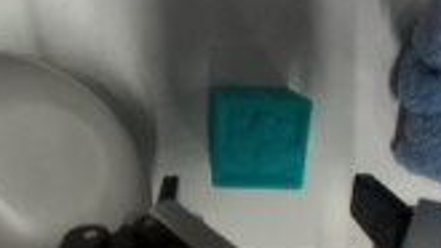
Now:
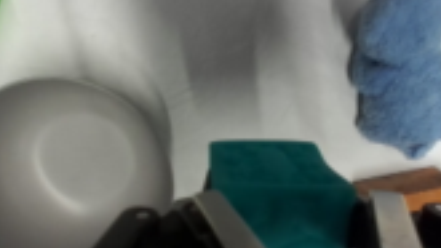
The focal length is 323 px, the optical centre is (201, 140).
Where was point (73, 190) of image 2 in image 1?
[24, 202]
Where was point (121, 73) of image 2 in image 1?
[98, 56]
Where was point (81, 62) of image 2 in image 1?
[41, 38]
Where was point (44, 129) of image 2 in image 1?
out of view
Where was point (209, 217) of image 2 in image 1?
on the gripper
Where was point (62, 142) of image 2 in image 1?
[14, 140]
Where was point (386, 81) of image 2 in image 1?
out of view
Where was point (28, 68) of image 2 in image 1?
out of view
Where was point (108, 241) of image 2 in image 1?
on the gripper
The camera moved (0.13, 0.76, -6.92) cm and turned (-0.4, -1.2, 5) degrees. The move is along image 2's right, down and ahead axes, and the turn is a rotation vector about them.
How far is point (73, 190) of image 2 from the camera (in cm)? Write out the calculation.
Match in image 1: (24, 202)
Lens distortion: small
With the camera's turn undone = (24, 202) rotated by (0.4, 1.2, -5) degrees = (39, 214)
Shift in x = 39 - 73 = -34 px
Pixels from centre = 39 - 201 = -162 px
Depth = (focal length × move right - pixels from centre × move ahead) / shift = (323 × 0.13 - (-162) × (-6.92)) / (-34) = (41.99 - 1121.04) / (-34) = -1079.05 / (-34) = 31.7 cm
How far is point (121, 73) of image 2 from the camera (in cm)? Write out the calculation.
Match in image 1: (98, 56)
Lens distortion: small
With the camera's turn undone = (98, 56) rotated by (0.4, 1.2, -5) degrees = (98, 63)
Shift in x = 98 - 121 = -23 px
Pixels from centre = 98 - 201 = -103 px
Depth = (focal length × move right - pixels from centre × move ahead) / shift = (323 × 0.13 - (-103) × (-6.92)) / (-23) = (41.99 - 712.76) / (-23) = -670.77 / (-23) = 29.2 cm
